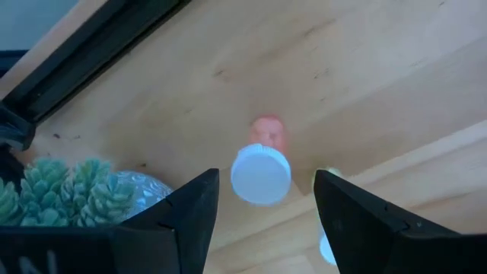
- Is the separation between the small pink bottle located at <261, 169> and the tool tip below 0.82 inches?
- yep
